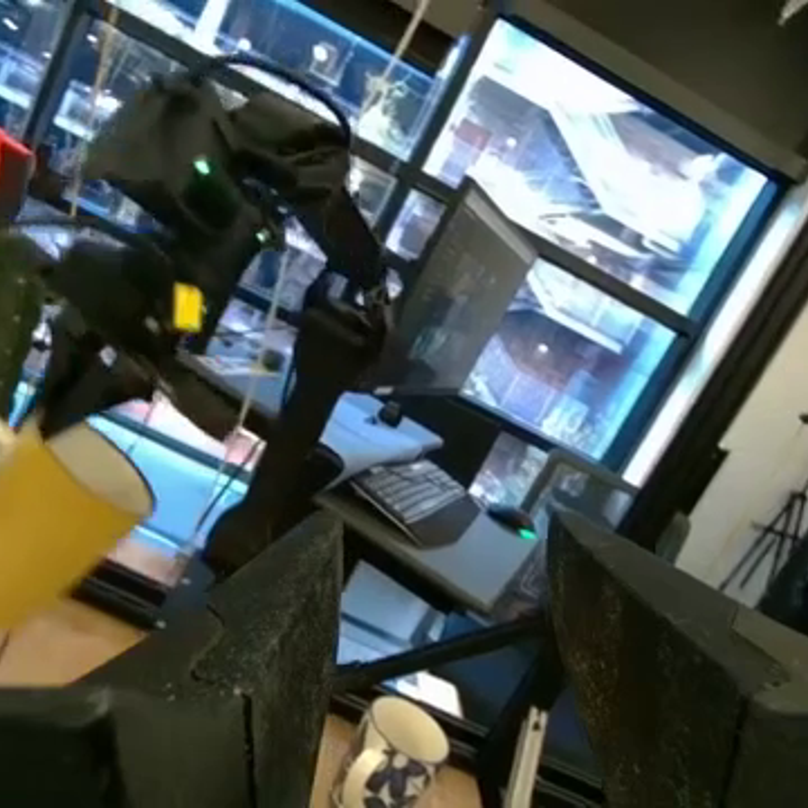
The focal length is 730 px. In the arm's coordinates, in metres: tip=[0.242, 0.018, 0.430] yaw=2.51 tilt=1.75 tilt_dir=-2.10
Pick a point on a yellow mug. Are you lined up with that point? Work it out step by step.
Yellow mug: pixel (61, 501)
Spot straight below the gripper: below the picture
Gap right in the picture ≈ -0.135 m
Gap up in the picture ≈ 0.296 m
Picture right, in the arm's axes = (cos(yaw), sin(yaw)) = (cos(2.51), sin(2.51)) = (-0.807, 0.590)
Picture up, in the arm's axes = (-sin(yaw), cos(yaw)) = (-0.590, -0.807)
Move = gap right * picture right + gap up * picture up = -0.135 * (-0.807, 0.590) + 0.296 * (-0.590, -0.807) = (-0.066, -0.319) m
Target = tip + move = (0.242, 0.018) + (-0.066, -0.319) = (0.176, -0.301) m
Distance to move = sqrt((-0.066)^2 + (-0.319)^2) = 0.326 m
Lined up (within 0.02 m)? 0.326 >= 0.02, so no
